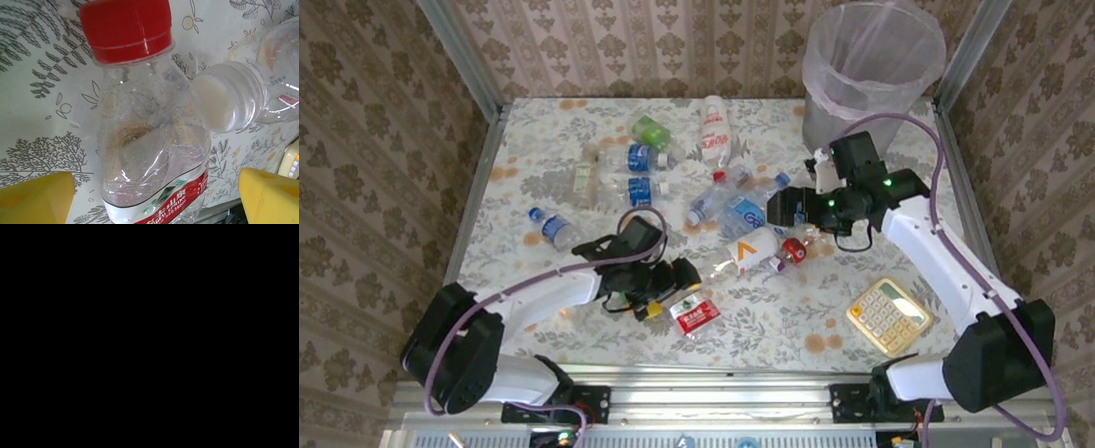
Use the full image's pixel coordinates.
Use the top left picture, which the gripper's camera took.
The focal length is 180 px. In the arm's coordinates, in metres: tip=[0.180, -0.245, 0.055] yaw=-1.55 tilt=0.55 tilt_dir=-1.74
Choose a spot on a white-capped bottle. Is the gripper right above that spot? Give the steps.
White-capped bottle: at (229, 100)
Where the gripper would land: (154, 178)
Offset right in the image ≈ 0.046 m
Offset up in the image ≈ 0.032 m
Image right, in the arm's axes = (cos(yaw), sin(yaw)) = (cos(-1.55), sin(-1.55)) = (0.021, -1.000)
Image up, in the arm's axes = (-sin(yaw), cos(yaw)) = (1.000, 0.021)
Move = offset right * image right + offset up * image up = 0.046 * (0.021, -1.000) + 0.032 * (1.000, 0.021) = (0.033, -0.045) m
Target = tip + move = (0.180, -0.245) + (0.033, -0.045) = (0.213, -0.290) m
Distance to move = sqrt(0.033^2 + (-0.045)^2) = 0.056 m
Lined up (within 0.02 m)? 0.056 >= 0.02, so no
